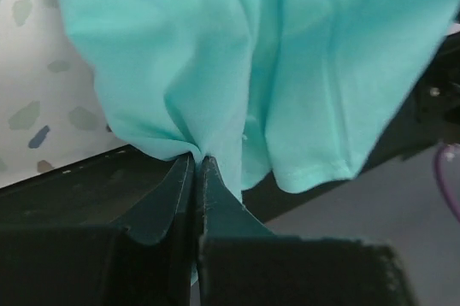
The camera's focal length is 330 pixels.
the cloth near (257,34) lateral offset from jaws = 0.04 m to the right.
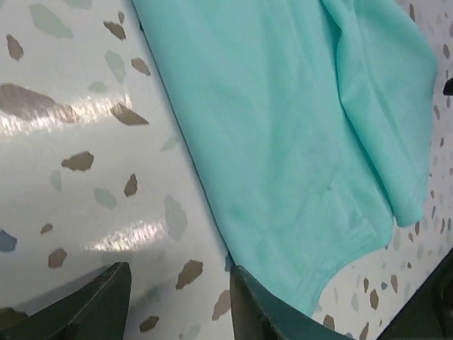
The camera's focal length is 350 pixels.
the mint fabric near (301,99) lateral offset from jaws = 0.08 m to the right.
